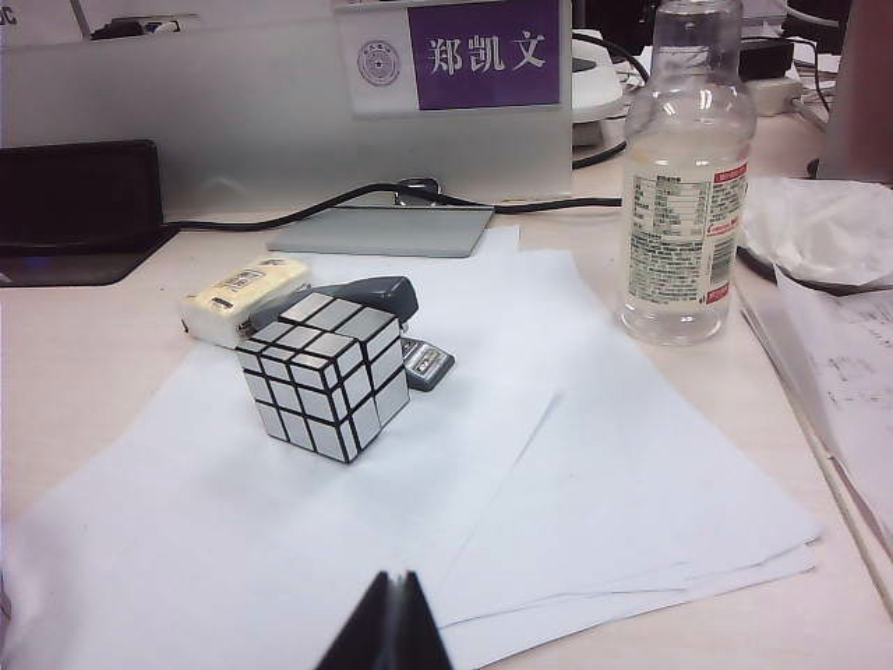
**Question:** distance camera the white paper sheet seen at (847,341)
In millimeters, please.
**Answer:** roughly 351 mm

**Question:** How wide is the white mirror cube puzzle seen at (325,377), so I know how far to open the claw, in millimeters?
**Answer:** roughly 88 mm

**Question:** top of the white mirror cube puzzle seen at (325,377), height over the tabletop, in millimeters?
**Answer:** roughly 59 mm

